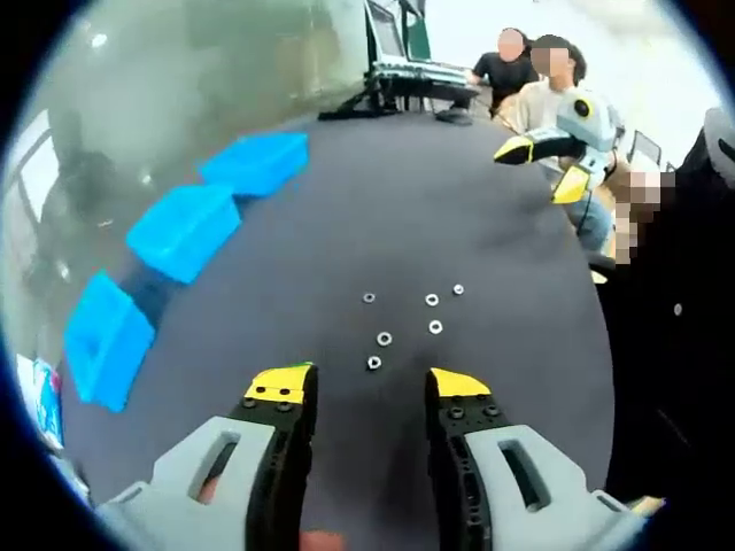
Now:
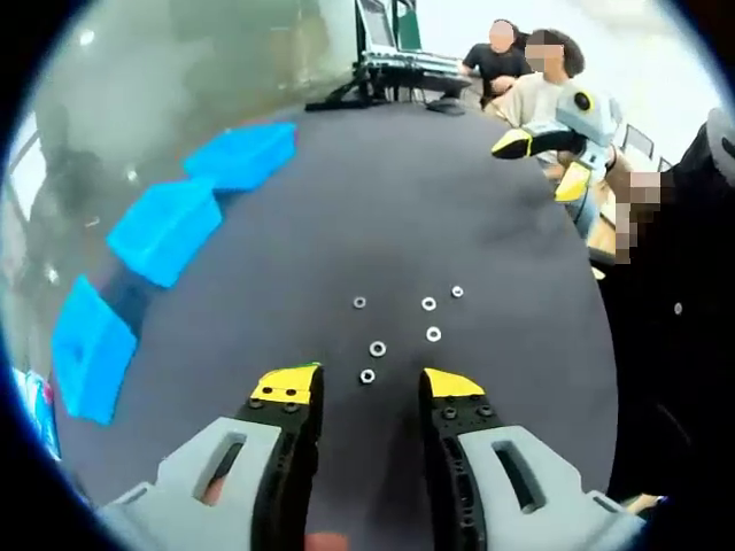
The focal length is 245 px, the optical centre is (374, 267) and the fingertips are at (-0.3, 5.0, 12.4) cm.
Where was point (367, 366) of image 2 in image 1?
[374, 353]
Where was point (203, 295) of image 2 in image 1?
[222, 292]
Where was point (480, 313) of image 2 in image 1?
[481, 311]
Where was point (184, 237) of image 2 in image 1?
[203, 237]
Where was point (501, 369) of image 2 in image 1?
[499, 362]
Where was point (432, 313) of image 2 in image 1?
[435, 308]
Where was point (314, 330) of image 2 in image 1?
[325, 322]
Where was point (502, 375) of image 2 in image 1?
[502, 371]
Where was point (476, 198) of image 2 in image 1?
[478, 203]
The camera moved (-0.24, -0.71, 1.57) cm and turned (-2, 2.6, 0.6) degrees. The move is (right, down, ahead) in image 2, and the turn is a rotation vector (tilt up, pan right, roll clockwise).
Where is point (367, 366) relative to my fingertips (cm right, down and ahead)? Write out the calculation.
In image 1: (374, 353)
Lens distortion: too large to triangulate
Depth ≈ 14.1 cm
Right of the camera ≈ -0.5 cm
Down from the camera ≈ 6.1 cm
Offset = (right, down, depth) − fingertips = (-0.5, 6.1, 14.1) − (-0.3, 5.0, 12.4) = (-0.2, 1.1, 1.7) cm
Would closing now pinch that exact spot? no
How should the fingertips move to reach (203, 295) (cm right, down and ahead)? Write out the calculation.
In image 1: (222, 292)
Lens distortion: too large to triangulate
Depth ≈ 17.7 cm
Right of the camera ≈ -15.2 cm
Down from the camera ≈ 2.5 cm
Offset = (right, down, depth) − fingertips = (-15.2, 2.5, 17.7) − (-0.3, 5.0, 12.4) = (-14.9, -2.5, 5.3) cm
Would closing now pinch that exact spot? no
